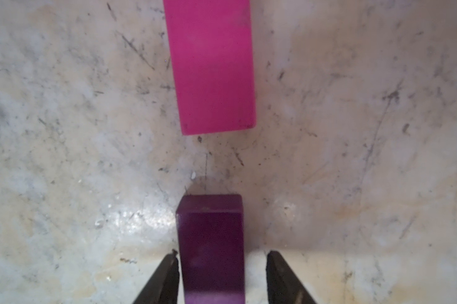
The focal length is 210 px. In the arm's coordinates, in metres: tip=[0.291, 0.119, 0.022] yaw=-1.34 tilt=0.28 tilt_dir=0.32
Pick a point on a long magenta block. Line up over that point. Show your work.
Long magenta block: at (210, 49)
Going straight down, the gripper lands at: (220, 271)
Gap right in the picture: about -0.004 m
Gap up in the picture: about 0.087 m
Picture right, in the arm's axes = (cos(yaw), sin(yaw)) = (cos(-1.34), sin(-1.34)) = (0.229, -0.973)
Picture up, in the arm's axes = (-sin(yaw), cos(yaw)) = (0.973, 0.229)
Move = gap right * picture right + gap up * picture up = -0.004 * (0.229, -0.973) + 0.087 * (0.973, 0.229) = (0.084, 0.024) m
Target = tip + move = (0.291, 0.119) + (0.084, 0.024) = (0.375, 0.143) m
Length of the move = sqrt(0.084^2 + 0.024^2) = 0.087 m
Lined up before the move (within 0.02 m)? 0.087 >= 0.02, so no
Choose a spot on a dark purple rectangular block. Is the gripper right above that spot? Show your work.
Dark purple rectangular block: at (210, 242)
Going straight down, the gripper lands at: (220, 271)
Gap right in the picture: about -0.004 m
Gap up in the picture: about 0.016 m
Picture right, in the arm's axes = (cos(yaw), sin(yaw)) = (cos(-1.34), sin(-1.34)) = (0.229, -0.973)
Picture up, in the arm's axes = (-sin(yaw), cos(yaw)) = (0.973, 0.229)
Move = gap right * picture right + gap up * picture up = -0.004 * (0.229, -0.973) + 0.016 * (0.973, 0.229) = (0.015, 0.008) m
Target = tip + move = (0.291, 0.119) + (0.015, 0.008) = (0.306, 0.127) m
Length of the move = sqrt(0.015^2 + 0.008^2) = 0.017 m
Lined up (within 0.02 m)? 0.017 < 0.02, so yes
